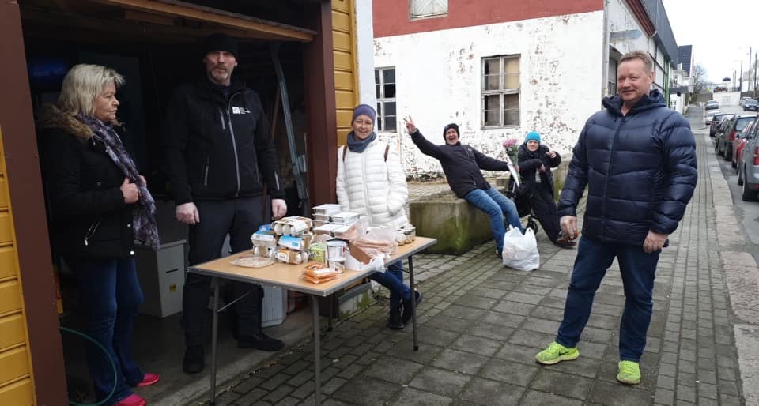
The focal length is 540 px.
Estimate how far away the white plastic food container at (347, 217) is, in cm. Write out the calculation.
Edges: (330, 218), (359, 217)
True size ≈ 17.8 cm
Size in pixels = sqrt((359 - 330)^2 + (218 - 217)^2) = 29 px
Depth = focal length * true size / size in pixels = 540 * 17.8 / 29 = 331.4 cm
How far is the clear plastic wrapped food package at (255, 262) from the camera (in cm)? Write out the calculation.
Edges: (230, 262), (274, 262)
True size ≈ 25.3 cm
Size in pixels = 274 - 230 = 44 px
Depth = focal length * true size / size in pixels = 540 * 25.3 / 44 = 310.5 cm
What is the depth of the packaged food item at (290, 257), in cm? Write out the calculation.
Edges: (275, 255), (308, 258)
True size ≈ 18.6 cm
Size in pixels = sqrt((308 - 275)^2 + (258 - 255)^2) = 33 px
Depth = focal length * true size / size in pixels = 540 * 18.6 / 33 = 304.4 cm
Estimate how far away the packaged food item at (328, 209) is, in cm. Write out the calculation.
Edges: (312, 209), (340, 209)
True size ≈ 18.6 cm
Size in pixels = 340 - 312 = 28 px
Depth = focal length * true size / size in pixels = 540 * 18.6 / 28 = 358.7 cm
